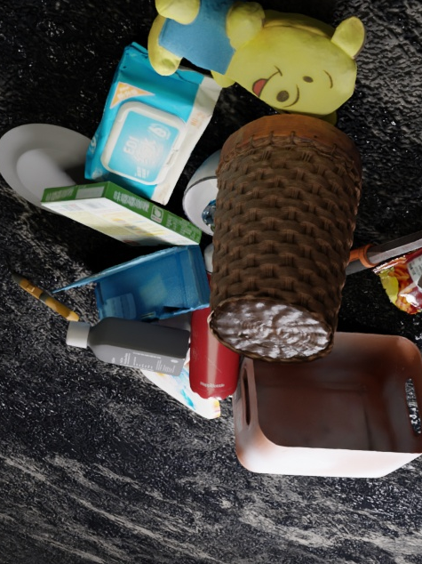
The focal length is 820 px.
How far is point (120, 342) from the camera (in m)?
1.16
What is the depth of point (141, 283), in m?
1.11
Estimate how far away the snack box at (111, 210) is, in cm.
104.9
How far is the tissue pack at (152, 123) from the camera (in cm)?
93.1
